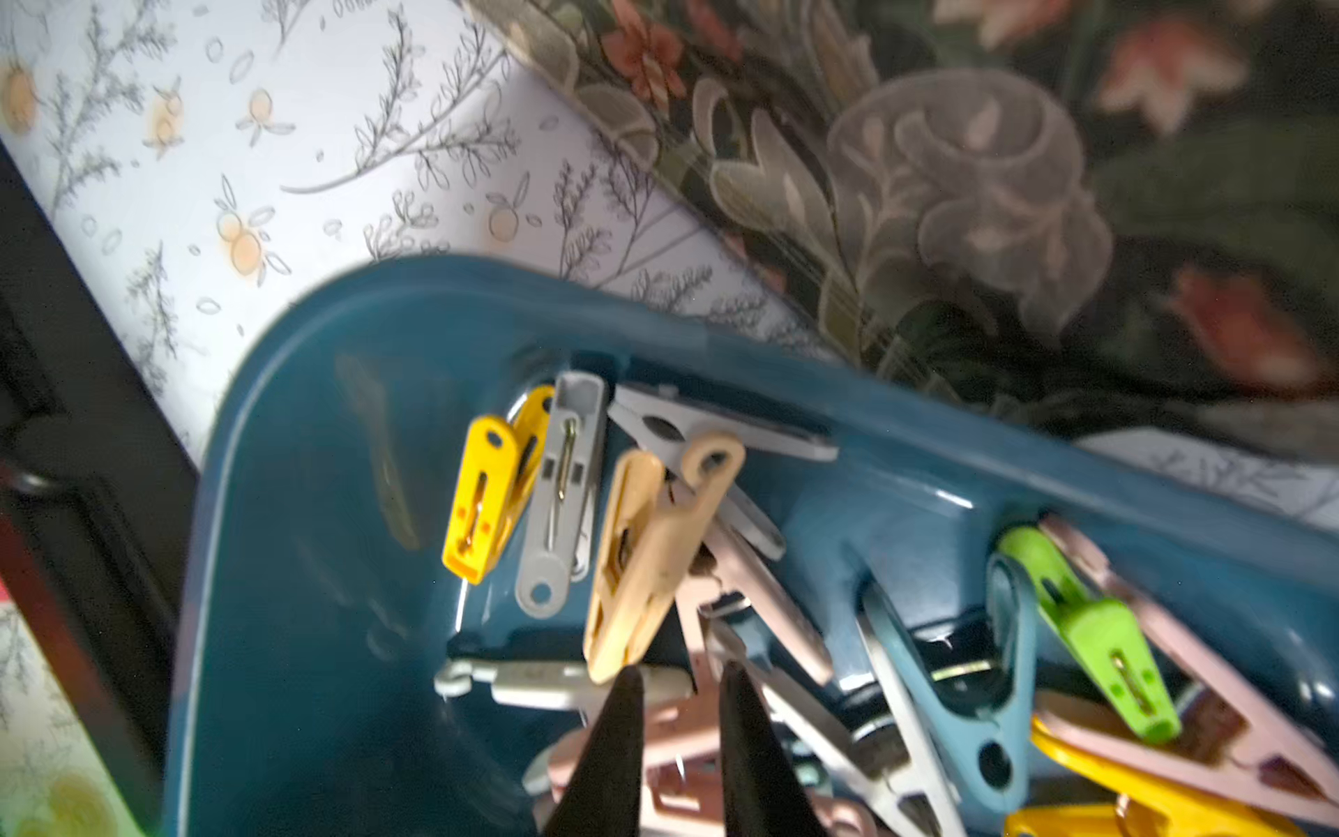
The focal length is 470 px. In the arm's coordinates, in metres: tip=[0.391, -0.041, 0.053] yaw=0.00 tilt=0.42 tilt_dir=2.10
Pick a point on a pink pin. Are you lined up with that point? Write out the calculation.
Pink pin: at (671, 723)
Spot straight below the gripper: (698, 630)
Gap right in the image ≈ -0.006 m
Gap up in the image ≈ -0.021 m
Image right, in the arm's axes = (cos(yaw), sin(yaw)) = (cos(0.00), sin(0.00)) = (1.000, 0.000)
Image up, in the arm's axes = (-sin(yaw), cos(yaw)) = (0.000, 1.000)
Move = gap right × image right + gap up × image up = -0.006 × (1.000, 0.000) + (-0.021) × (0.000, 1.000) = (-0.006, -0.021) m
Goal = tip + move = (0.391, -0.041) + (-0.006, -0.021) = (0.385, -0.062) m
Length of the move = √((-0.006)² + (-0.021)²) = 0.022 m
Lined up (within 0.02 m)? 0.022 ≥ 0.02, so no
